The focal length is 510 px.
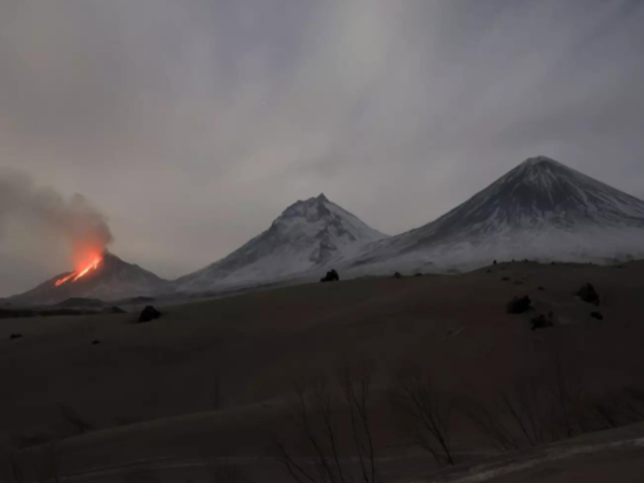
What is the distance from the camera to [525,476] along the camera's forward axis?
4.12 meters

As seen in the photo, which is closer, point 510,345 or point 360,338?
point 510,345

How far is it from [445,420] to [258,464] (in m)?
4.53

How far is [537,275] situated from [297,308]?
13520mm

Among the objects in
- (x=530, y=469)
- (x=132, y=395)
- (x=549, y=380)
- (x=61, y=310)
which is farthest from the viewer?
(x=61, y=310)

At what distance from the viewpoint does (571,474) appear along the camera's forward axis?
383 cm

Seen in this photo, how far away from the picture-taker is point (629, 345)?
17.6m

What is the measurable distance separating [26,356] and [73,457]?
1440cm

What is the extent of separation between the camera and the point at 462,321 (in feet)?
69.0

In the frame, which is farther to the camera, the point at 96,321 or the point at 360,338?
the point at 96,321

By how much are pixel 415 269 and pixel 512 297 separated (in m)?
56.7

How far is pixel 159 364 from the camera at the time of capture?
69.6ft

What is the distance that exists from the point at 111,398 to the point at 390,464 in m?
11.9

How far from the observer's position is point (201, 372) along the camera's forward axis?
66.5 feet

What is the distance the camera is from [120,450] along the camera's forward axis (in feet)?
36.6

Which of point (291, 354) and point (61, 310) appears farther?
point (61, 310)

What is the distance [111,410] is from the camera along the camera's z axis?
1731 centimetres

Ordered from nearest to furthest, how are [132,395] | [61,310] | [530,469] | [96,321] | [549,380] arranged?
[530,469]
[549,380]
[132,395]
[96,321]
[61,310]

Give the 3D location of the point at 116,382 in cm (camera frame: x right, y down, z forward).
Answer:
(-786, 539, 1954)

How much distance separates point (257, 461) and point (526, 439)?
18.7 ft

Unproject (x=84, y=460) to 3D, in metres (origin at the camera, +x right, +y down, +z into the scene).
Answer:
(-5.00, 4.62, 10.78)

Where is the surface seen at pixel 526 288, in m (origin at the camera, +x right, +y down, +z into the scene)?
(9.42, 2.20, 23.55)

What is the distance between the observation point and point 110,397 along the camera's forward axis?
18.3 m
